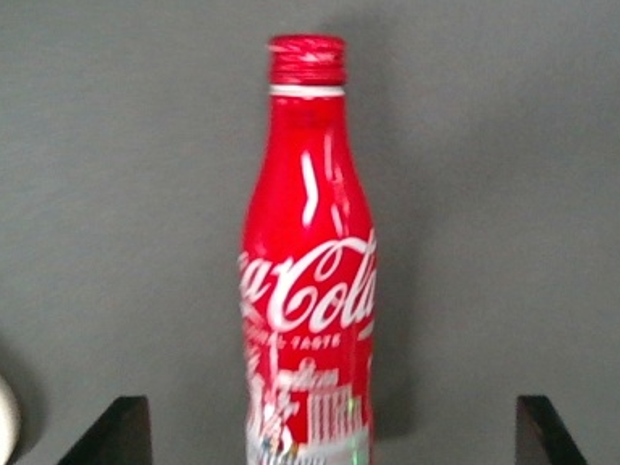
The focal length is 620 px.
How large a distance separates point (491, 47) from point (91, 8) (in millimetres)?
157

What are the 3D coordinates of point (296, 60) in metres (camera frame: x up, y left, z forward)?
(0.054, 0.004, 0.192)

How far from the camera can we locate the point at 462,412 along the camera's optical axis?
27.8 cm

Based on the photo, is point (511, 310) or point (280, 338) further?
point (511, 310)

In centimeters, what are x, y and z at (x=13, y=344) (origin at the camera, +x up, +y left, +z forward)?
(-4.8, 12.6, 28.1)

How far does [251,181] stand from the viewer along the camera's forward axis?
0.26m

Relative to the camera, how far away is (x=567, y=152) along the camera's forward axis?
0.807ft

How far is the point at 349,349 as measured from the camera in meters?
0.21

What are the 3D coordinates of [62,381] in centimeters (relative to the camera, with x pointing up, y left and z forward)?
(-6.5, 10.7, 28.4)

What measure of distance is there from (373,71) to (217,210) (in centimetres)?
8.5

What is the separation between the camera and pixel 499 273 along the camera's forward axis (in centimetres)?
26.1

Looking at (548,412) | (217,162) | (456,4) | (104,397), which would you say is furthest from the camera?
(104,397)

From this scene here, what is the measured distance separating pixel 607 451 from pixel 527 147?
14.7cm

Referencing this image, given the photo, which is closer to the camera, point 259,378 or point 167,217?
point 259,378

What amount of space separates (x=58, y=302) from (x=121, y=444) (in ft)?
0.52

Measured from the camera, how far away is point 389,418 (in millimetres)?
281

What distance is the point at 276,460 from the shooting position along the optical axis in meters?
0.22

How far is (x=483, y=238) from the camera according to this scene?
257 millimetres

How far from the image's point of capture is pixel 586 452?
0.28 metres

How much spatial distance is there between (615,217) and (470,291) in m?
0.07

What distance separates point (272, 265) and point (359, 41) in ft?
0.33

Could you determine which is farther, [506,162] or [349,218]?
[506,162]

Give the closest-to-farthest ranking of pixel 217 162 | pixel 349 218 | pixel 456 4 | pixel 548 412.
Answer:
pixel 548 412
pixel 349 218
pixel 456 4
pixel 217 162
